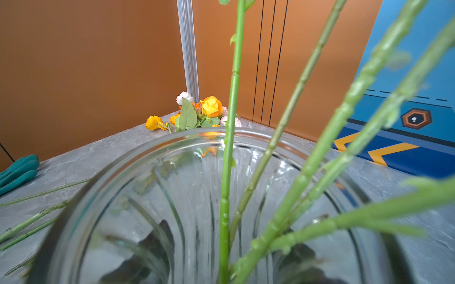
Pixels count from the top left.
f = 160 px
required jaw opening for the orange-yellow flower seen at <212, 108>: 5.9 cm
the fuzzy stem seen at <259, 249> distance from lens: 6.6 cm
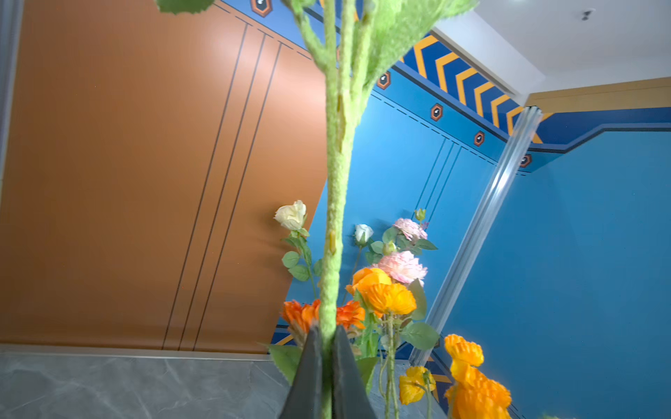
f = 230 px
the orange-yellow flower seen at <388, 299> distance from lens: 28.5 cm
